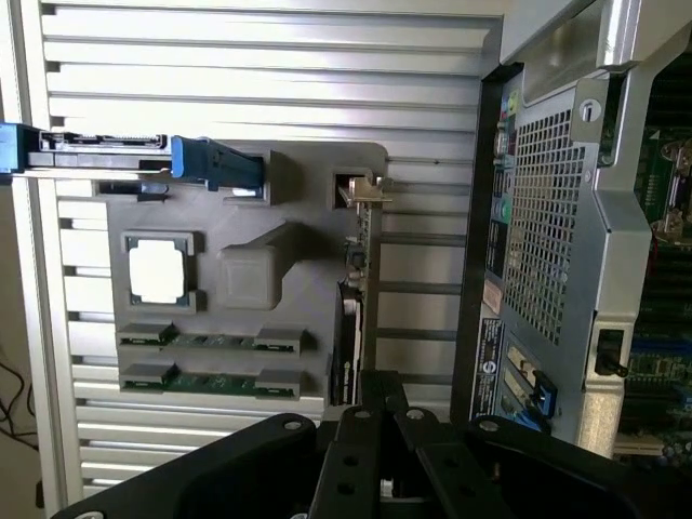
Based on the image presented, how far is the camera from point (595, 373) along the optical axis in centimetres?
17.3

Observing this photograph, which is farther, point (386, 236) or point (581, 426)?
point (386, 236)

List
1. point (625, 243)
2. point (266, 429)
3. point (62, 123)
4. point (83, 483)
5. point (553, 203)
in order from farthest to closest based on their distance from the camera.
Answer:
point (83, 483) → point (62, 123) → point (553, 203) → point (625, 243) → point (266, 429)

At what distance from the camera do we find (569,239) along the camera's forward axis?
0.193m

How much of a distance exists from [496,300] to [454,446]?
0.713ft

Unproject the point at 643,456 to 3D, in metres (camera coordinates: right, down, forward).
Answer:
(0.238, 0.153, 0.335)

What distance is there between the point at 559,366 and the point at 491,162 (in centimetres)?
16.3

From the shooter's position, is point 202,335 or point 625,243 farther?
point 202,335

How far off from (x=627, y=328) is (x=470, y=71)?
0.222 metres

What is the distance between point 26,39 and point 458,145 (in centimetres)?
34.4

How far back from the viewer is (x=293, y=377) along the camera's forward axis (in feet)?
1.121

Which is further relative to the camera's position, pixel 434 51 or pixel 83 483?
pixel 83 483

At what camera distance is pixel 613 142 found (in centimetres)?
17.2

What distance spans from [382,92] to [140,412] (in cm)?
34.1

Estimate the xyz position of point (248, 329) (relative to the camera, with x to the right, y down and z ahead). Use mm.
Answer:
(-80, 53, 349)

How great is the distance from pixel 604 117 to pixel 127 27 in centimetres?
33.4

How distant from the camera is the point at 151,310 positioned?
1.102ft

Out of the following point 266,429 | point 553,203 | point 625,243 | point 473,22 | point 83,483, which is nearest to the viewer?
point 266,429

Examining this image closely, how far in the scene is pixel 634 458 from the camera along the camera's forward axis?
0.336m

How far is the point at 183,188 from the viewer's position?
331mm

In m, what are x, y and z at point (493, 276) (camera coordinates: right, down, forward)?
(0.105, 0.008, 0.302)

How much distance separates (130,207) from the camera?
0.334 meters

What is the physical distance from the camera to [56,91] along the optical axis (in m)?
0.334
